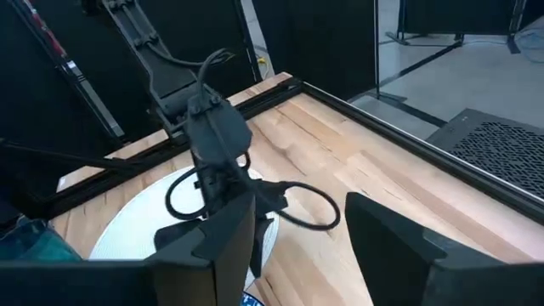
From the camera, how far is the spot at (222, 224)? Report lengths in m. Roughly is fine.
0.08 meters or so.
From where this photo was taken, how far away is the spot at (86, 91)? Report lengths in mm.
Roughly 1248 millimeters.
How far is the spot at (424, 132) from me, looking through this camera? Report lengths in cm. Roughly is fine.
I'd estimate 161 centimeters.
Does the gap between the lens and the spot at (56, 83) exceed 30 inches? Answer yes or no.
yes
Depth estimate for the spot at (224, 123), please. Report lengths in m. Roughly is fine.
0.28 meters.
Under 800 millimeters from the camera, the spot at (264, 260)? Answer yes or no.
yes
